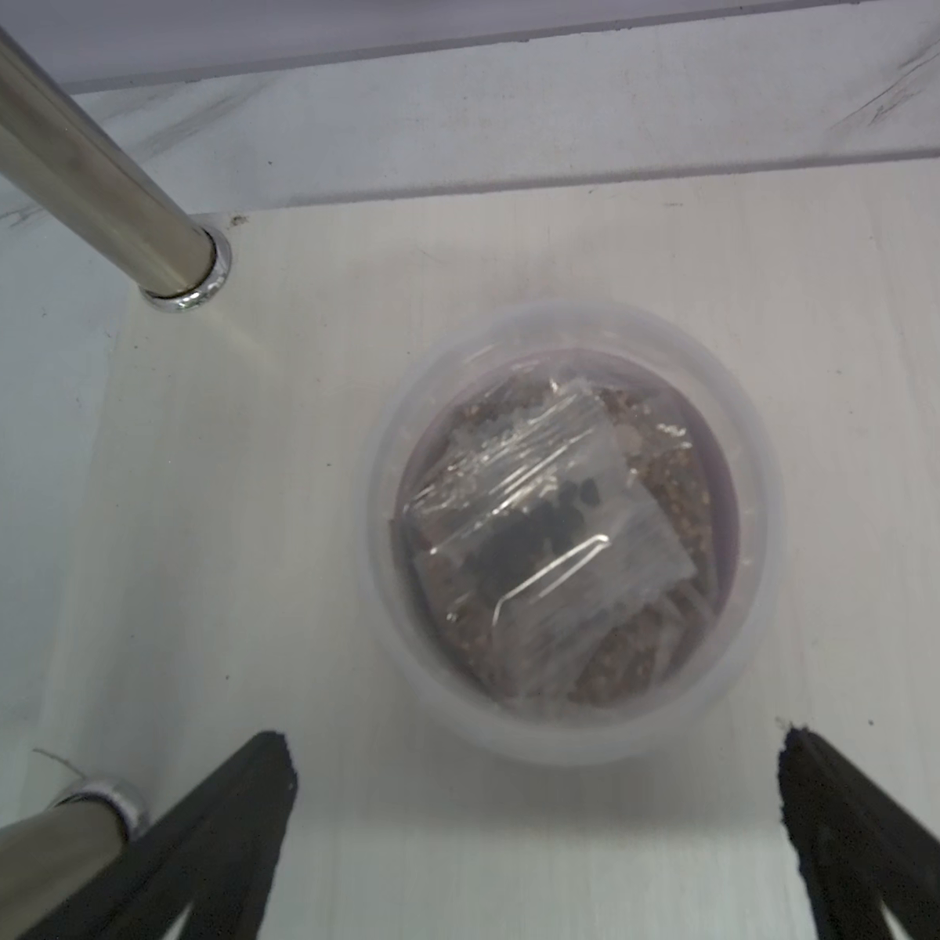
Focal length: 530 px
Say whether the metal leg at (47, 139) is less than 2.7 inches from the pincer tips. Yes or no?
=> no
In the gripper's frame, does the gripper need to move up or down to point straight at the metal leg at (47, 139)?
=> up
